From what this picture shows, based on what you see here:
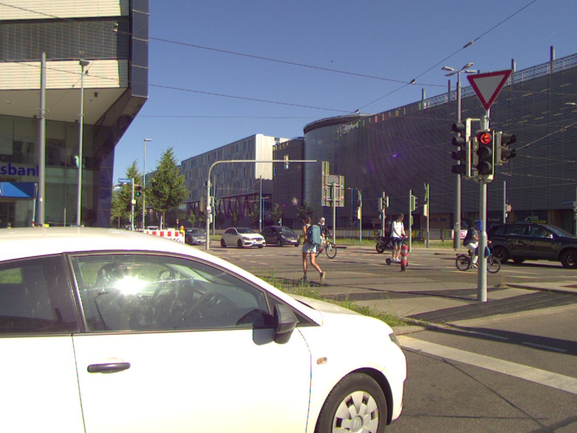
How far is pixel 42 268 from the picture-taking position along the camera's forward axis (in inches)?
85.5

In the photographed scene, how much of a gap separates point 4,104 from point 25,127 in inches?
110

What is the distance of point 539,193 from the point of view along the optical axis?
217 feet

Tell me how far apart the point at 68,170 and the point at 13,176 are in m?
5.36

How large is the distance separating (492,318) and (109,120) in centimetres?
3048

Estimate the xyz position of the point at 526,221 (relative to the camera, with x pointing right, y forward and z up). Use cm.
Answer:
(3259, 6804, -68)

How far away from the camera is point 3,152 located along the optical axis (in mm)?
29726

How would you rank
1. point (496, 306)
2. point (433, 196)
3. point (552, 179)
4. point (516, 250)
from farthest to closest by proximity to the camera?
point (433, 196), point (552, 179), point (516, 250), point (496, 306)

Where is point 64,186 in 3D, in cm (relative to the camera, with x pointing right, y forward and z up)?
(-1791, 3602, 230)

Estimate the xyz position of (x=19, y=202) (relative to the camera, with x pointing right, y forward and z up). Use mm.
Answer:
(-20420, 33847, 1041)

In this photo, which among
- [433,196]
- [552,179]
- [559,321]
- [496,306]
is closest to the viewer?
[559,321]

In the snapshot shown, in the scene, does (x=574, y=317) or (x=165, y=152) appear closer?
(x=574, y=317)

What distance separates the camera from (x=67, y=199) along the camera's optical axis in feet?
119

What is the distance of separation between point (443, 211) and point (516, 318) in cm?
7520

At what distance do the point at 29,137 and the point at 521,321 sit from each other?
106ft

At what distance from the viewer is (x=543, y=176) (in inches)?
2594

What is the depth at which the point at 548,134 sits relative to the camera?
65368mm

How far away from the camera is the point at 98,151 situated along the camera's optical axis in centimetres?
3014

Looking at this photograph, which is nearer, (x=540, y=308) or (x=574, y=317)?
(x=574, y=317)

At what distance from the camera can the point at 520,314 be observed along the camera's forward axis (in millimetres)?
7849

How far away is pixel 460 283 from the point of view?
38.4 ft

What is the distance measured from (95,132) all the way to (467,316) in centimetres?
3181

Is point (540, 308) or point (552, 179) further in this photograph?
point (552, 179)
